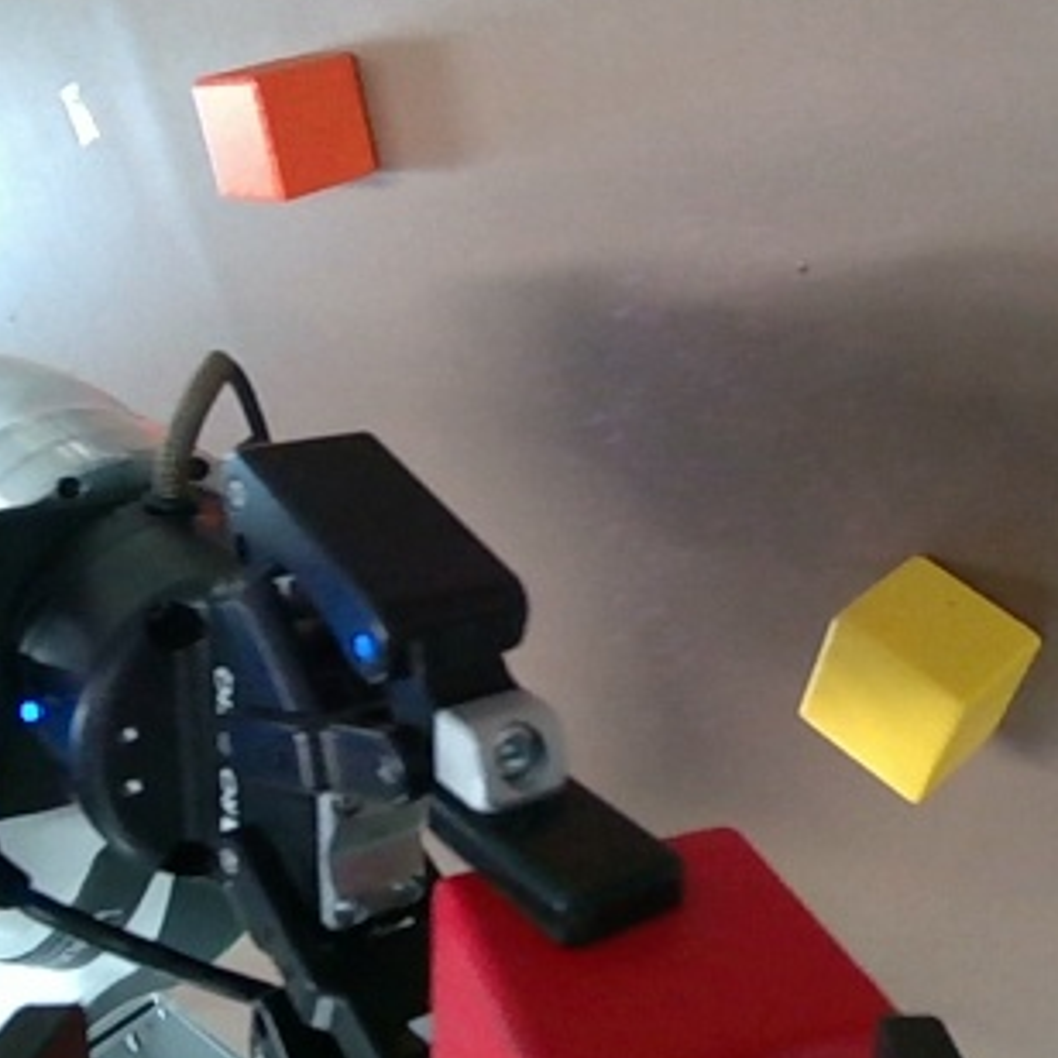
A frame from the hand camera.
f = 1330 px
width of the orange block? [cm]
6.9 cm.
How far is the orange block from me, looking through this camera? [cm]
53.6 cm.
